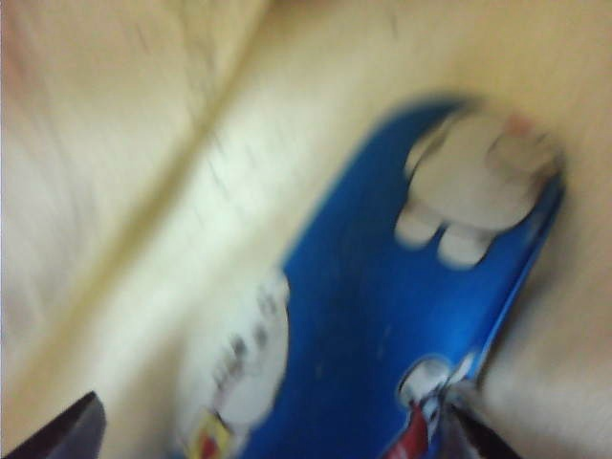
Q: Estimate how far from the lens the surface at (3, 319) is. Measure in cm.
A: 21.2 centimeters
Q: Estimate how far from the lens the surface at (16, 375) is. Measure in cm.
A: 19.5 centimeters
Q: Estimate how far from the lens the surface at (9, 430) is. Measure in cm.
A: 18.4 centimeters
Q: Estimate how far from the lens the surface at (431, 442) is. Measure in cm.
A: 10.8 centimeters
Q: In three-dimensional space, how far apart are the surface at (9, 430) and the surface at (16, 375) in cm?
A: 2.3 centimeters
